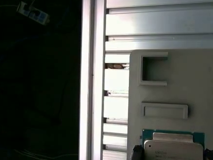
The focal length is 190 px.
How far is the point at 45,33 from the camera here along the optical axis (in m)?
1.190

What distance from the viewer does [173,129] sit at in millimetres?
250

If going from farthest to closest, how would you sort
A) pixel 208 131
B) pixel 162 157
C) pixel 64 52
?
pixel 64 52 > pixel 208 131 > pixel 162 157

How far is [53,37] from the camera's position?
1177 millimetres

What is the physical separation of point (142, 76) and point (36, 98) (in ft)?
3.570

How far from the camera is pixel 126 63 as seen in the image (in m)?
0.274

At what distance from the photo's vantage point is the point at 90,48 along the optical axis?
0.921ft

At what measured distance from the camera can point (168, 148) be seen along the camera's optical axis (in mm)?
144

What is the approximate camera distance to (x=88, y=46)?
11.06 inches

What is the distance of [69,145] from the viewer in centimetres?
115.0

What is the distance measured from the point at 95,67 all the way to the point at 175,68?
0.109 meters

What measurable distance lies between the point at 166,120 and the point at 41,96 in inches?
41.72

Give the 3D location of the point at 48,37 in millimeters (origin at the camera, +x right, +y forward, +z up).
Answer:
(-357, 1185, 262)

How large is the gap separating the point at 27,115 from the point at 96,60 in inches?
42.81

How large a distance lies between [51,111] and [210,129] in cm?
105.1

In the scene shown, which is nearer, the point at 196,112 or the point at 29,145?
the point at 196,112

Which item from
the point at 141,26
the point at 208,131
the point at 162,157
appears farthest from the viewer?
the point at 141,26

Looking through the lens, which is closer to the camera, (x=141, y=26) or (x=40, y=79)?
(x=141, y=26)

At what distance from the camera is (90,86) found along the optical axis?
0.282m

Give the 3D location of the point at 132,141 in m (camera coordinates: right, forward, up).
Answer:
(0.035, 0.259, -0.082)

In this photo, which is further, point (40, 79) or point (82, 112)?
point (40, 79)

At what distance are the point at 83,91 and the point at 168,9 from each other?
0.533 feet

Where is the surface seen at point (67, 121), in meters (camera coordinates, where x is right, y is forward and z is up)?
(-0.234, 1.153, -0.246)
